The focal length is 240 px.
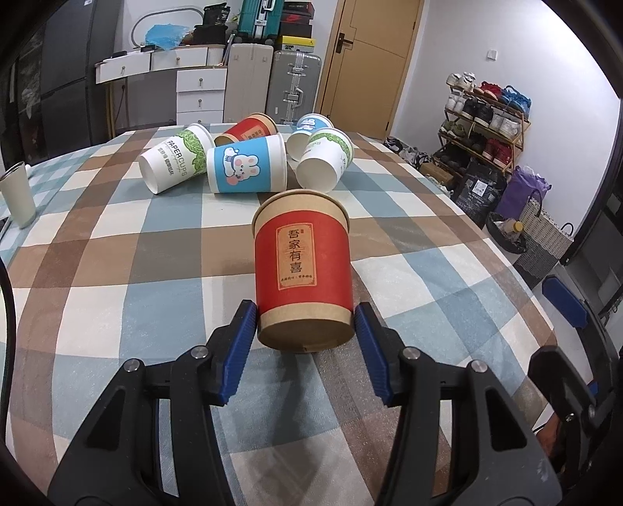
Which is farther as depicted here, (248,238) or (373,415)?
(248,238)

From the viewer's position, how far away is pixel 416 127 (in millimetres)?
2199

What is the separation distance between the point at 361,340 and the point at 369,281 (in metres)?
0.111

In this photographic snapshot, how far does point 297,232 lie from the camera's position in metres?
0.130

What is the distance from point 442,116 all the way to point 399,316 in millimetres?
2491

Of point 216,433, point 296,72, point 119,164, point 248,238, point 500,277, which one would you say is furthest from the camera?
point 296,72

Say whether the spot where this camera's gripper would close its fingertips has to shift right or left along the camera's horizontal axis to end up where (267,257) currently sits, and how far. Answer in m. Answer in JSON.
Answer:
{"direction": "left", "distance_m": 0.021}

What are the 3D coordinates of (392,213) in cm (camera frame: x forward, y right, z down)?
(30.6, 11.6, -4.2)

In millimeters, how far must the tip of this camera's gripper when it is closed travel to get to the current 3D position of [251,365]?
53

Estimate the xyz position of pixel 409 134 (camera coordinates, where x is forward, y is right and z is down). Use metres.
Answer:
(2.327, 1.164, -1.245)

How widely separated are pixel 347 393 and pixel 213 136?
47.2 centimetres

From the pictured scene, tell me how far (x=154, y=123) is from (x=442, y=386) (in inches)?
91.72

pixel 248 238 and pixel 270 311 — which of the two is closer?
pixel 270 311

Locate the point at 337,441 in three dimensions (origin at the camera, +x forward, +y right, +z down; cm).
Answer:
(10.3, 1.8, 11.5)

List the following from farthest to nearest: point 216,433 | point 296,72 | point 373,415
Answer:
point 296,72 > point 373,415 > point 216,433

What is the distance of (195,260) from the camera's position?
7.38 inches

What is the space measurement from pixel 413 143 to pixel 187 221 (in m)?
2.681

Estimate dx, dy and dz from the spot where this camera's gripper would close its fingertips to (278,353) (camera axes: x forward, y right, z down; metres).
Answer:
(0.013, -0.018, 0.036)

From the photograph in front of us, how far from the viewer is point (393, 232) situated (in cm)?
27.2

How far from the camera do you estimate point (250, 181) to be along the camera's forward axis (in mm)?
247

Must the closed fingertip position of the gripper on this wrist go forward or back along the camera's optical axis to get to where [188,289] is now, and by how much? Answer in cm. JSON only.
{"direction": "forward", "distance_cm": 3.4}

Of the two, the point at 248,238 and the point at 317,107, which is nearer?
the point at 248,238

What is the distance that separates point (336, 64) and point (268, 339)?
250.1cm

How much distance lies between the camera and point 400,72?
6.611 ft

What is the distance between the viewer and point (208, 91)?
130.0 cm

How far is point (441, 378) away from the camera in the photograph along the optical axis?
0.064 metres

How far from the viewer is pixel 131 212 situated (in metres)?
0.215
